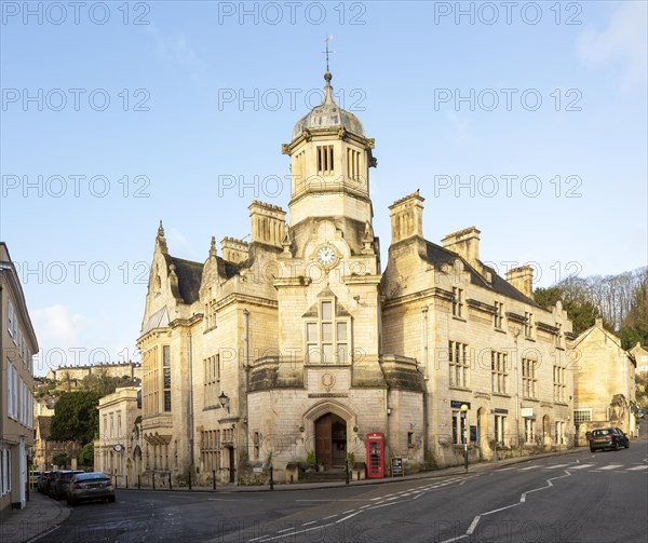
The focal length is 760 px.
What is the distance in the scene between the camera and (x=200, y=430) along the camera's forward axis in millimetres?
44469

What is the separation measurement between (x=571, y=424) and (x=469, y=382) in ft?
50.6

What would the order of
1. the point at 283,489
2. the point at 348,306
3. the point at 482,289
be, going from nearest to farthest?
1. the point at 283,489
2. the point at 348,306
3. the point at 482,289

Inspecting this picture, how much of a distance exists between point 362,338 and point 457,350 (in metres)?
7.34

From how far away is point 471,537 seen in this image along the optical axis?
13836 millimetres

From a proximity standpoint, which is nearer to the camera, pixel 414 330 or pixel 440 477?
pixel 440 477

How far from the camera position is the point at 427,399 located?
3925 cm

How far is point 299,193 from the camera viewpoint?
4131 centimetres

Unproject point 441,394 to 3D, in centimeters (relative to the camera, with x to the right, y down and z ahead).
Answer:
(611, 642, 3938)

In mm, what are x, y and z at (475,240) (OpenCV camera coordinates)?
(10016, -2067, 49875)

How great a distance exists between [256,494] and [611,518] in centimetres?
1525

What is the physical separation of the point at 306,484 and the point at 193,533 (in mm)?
17429

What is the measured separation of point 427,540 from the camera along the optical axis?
534 inches

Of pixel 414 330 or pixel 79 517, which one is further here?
pixel 414 330

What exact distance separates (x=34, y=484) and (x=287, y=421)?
111ft

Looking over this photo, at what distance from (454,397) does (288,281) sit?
36.6 feet

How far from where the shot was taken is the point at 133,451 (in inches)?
2195

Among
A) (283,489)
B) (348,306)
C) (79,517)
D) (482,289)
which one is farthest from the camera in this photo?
(482,289)

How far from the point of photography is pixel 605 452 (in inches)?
1639

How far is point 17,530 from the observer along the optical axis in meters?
19.2

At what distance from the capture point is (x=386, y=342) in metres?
42.8

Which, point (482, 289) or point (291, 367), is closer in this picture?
point (291, 367)

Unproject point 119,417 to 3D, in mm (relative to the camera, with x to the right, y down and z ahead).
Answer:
(-16522, 11771, 61000)
